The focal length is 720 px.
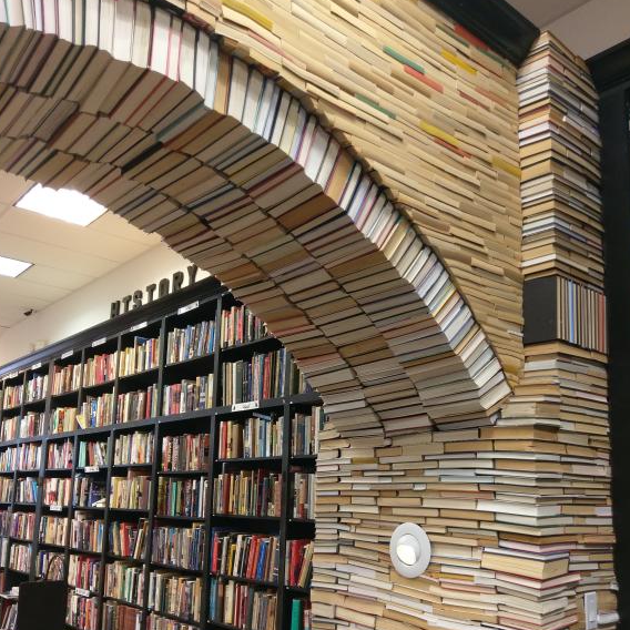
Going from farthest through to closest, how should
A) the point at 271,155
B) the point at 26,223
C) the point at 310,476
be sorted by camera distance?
1. the point at 26,223
2. the point at 310,476
3. the point at 271,155

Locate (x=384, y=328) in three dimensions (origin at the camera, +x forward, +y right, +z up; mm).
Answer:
(2158, 209, -42)

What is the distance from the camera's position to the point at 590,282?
2.48m

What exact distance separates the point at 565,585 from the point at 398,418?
2.29 ft

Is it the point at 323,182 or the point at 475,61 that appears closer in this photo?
the point at 323,182

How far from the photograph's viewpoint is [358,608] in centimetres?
237

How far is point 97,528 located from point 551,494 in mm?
4231

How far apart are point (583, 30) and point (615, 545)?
7.06 feet

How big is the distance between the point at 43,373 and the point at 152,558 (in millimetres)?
3372

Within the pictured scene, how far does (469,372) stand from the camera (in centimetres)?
213

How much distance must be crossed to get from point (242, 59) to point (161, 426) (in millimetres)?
3599

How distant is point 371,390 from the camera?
2.36 metres

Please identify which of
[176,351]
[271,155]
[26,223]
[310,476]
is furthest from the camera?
[26,223]

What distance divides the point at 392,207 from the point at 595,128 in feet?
3.65

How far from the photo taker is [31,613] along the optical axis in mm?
4438

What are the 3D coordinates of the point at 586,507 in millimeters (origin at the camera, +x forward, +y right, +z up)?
(2253, 853, -606)

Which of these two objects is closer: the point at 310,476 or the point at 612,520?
the point at 612,520

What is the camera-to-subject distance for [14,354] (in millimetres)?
8520

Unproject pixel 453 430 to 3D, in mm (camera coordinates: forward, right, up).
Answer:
(2270, 438, -367)

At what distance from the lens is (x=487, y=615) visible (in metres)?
2.06

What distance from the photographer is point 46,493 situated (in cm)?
654

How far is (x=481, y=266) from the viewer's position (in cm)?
222

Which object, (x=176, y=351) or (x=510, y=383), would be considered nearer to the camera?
(x=510, y=383)
